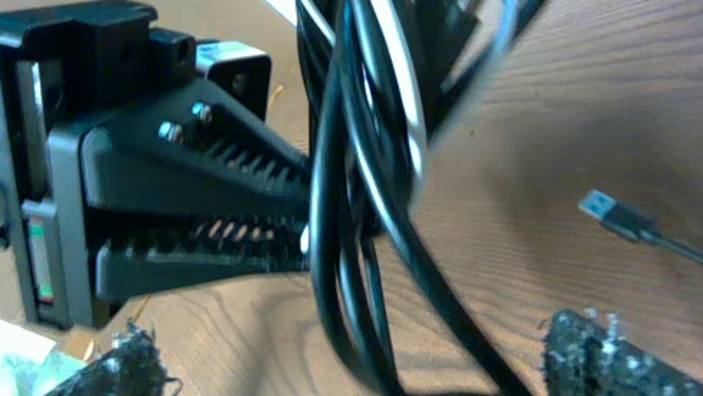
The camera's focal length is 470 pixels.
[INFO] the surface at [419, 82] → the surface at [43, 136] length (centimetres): 9.9
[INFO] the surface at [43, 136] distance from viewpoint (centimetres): 11.9
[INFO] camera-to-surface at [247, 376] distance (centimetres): 44.8
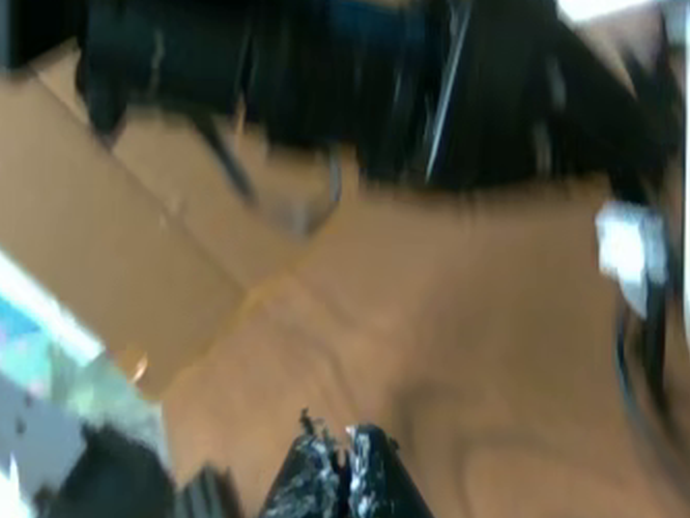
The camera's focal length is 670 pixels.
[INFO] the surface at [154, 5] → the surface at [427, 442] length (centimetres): 35.7
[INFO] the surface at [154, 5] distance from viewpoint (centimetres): 19.5
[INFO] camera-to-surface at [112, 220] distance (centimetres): 92.7
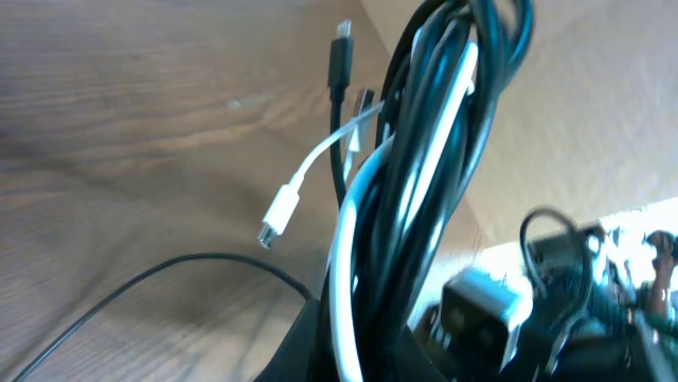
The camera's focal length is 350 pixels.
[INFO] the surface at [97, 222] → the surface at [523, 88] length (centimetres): 77.2
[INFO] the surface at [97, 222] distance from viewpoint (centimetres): 28.8
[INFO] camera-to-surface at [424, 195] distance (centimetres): 7.0
